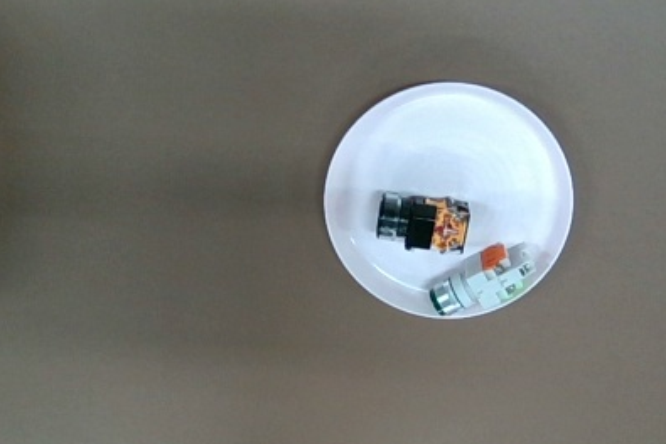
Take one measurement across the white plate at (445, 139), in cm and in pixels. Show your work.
Physical size ≈ 18.4 cm
Edges: (329, 235), (562, 155)
Size in the image = sqrt((562 - 329)^2 + (235 - 155)^2) = 246 px
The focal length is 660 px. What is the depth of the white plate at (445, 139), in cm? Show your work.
Distance from the camera = focal length * physical size / size in the image = 660 * 18.4 / 246 = 49.4 cm
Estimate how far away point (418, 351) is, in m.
0.559
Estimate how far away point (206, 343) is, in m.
0.567
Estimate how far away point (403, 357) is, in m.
0.563
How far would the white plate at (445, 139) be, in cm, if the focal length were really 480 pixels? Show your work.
Distance from the camera = focal length * physical size / size in the image = 480 * 18.4 / 246 = 35.9 cm
